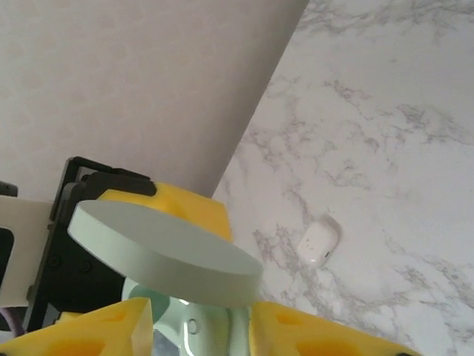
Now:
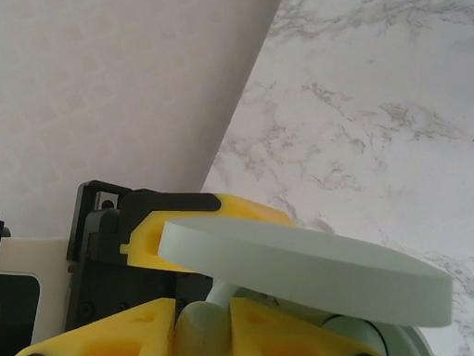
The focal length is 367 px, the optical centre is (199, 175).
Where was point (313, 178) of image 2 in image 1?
[326, 175]
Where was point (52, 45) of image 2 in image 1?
[85, 33]
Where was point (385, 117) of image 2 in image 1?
[401, 118]
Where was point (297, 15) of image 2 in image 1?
[326, 9]
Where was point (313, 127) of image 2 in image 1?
[330, 124]
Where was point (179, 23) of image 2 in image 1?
[208, 14]
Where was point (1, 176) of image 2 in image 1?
[35, 153]
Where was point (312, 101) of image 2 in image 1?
[332, 98]
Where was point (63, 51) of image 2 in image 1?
[96, 39]
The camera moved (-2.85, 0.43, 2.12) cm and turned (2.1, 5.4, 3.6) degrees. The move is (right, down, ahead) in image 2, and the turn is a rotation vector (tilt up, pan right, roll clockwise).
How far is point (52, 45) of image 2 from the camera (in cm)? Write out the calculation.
Match in image 1: (85, 33)
Lens distortion: small
Corrected for the turn = (85, 33) rotated by (-2.1, -5.4, -3.6) degrees = (39, 52)
Shift in x = 39 - 52 = -13 px
Pixels from centre = 39 - 199 = -160 px
Depth = (focal length · move right - pixels from centre · move ahead) / shift = (367 · (-2.85) - (-160) · 2.12) / (-13) = (-1045.95 - (-339.2)) / (-13) = -706.75 / (-13) = 54.4 cm
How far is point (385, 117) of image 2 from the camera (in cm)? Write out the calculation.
Match in image 1: (401, 118)
Lens distortion: small
Corrected for the turn = (401, 118) rotated by (-2.1, -5.4, -3.6) degrees = (354, 123)
Shift in x = 354 - 385 = -31 px
Pixels from centre = 354 - 199 = 155 px
Depth = (focal length · move right - pixels from centre · move ahead) / shift = (367 · (-2.85) - 155 · 2.12) / (-31) = (-1045.95 - 328.6) / (-31) = -1374.55 / (-31) = 44.3 cm
